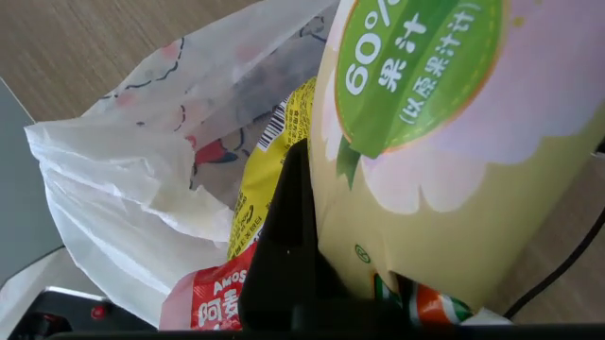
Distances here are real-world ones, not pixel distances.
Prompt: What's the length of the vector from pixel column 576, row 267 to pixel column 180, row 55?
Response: 36.0 cm

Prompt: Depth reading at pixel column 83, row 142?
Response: 14.3 cm

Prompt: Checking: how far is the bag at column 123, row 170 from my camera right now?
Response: 14.5 cm

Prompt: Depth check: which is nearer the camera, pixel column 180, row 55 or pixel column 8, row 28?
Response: pixel column 180, row 55

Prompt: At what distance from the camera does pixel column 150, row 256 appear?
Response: 15.2 cm

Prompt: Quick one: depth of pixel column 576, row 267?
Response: 26.0 cm

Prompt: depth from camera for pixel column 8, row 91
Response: 23.7 cm

